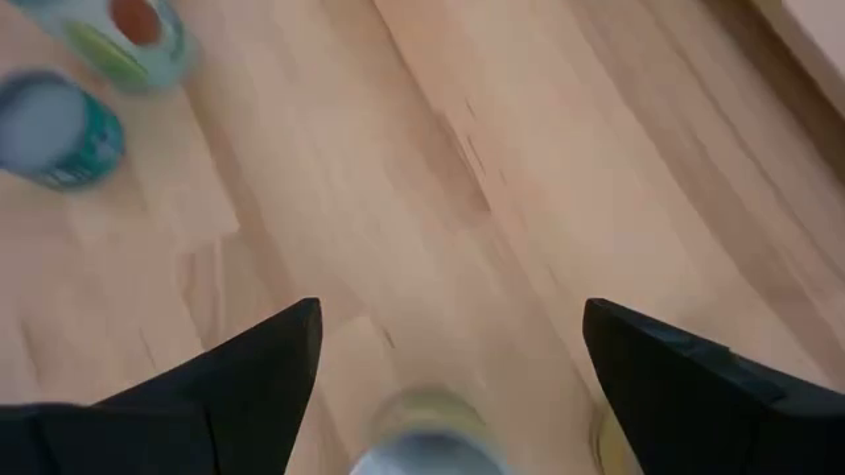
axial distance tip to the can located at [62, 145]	14.8 cm
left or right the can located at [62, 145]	left
